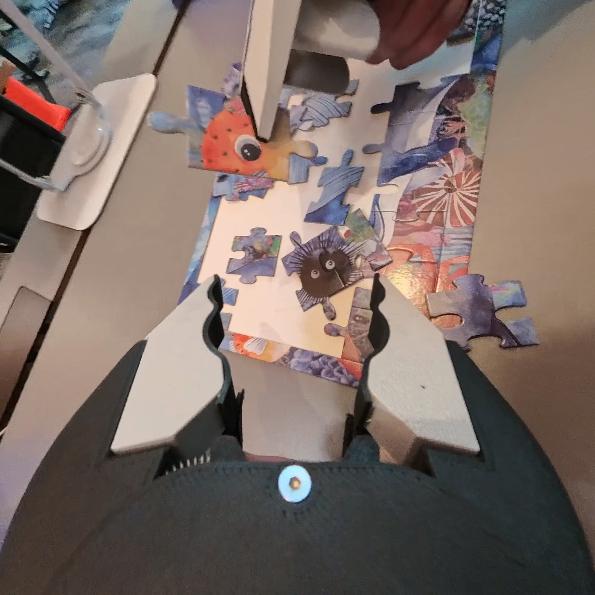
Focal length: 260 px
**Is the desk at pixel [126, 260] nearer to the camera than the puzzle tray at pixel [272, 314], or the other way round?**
The puzzle tray

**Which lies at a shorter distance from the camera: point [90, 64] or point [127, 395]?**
Point [127, 395]

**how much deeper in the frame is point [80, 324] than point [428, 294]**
~0.132m

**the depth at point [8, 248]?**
~1.102m

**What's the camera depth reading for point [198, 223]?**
~0.252m

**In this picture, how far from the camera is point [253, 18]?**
~0.110m

